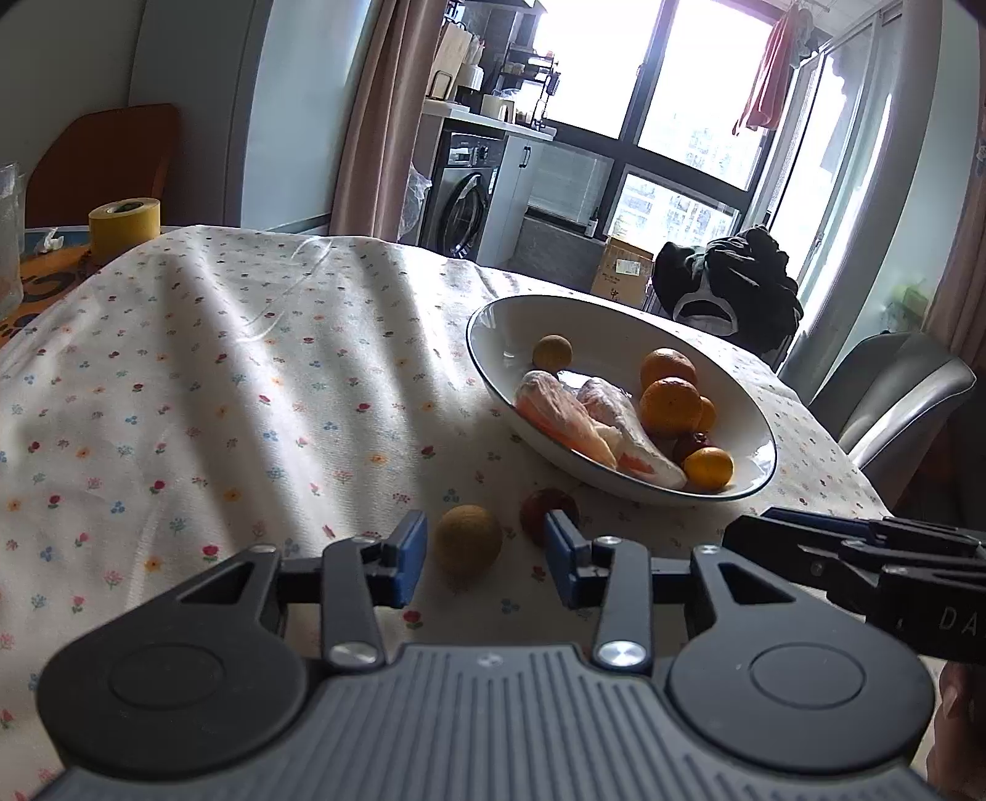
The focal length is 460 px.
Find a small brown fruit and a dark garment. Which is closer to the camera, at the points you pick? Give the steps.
Small brown fruit: pixel (553, 352), depth ≈ 30.0 cm
Dark garment: pixel (728, 284), depth ≈ 105.8 cm
Comparison: 30.0 < 105.8
Answer: small brown fruit
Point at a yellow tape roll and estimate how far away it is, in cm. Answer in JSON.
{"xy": [124, 224], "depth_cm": 30.2}
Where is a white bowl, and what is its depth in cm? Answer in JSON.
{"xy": [486, 326], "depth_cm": 27.8}
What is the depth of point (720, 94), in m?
1.90
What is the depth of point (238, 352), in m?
0.23
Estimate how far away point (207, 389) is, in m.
0.21
